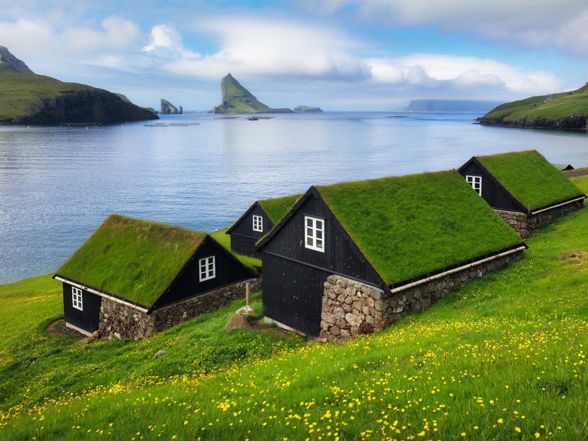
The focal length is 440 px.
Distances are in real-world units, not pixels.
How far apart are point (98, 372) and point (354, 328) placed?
40.9ft

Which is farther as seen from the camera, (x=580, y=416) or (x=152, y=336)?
(x=152, y=336)

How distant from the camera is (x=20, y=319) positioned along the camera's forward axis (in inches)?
1428

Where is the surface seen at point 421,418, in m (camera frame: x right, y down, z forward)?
(2.45, 3.80, 8.32)

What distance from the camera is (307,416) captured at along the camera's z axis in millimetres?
9427

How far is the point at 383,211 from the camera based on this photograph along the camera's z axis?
24383 mm

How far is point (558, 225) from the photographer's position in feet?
122

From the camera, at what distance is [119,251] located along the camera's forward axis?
106 ft

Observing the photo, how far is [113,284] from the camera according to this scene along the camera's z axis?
99.3 ft

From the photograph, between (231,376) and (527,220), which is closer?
(231,376)

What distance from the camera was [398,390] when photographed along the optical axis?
10.0 metres

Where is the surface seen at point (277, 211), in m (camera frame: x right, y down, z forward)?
(-1.63, -0.93, 43.61)

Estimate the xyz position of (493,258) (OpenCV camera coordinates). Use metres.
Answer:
(11.76, 2.23, 25.43)

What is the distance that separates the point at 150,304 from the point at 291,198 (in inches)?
864

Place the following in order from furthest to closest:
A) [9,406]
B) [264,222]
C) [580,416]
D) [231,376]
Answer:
1. [264,222]
2. [9,406]
3. [231,376]
4. [580,416]

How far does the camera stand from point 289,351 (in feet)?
67.1

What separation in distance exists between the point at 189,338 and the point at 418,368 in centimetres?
1457

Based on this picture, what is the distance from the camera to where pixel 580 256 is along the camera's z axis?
25.6 meters

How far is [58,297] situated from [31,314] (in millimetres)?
6063

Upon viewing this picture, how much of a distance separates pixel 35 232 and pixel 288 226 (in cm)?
6433

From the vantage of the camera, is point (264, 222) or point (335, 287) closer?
point (335, 287)

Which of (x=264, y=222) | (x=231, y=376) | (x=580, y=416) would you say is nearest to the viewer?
(x=580, y=416)

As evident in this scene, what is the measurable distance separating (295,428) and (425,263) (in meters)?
15.3
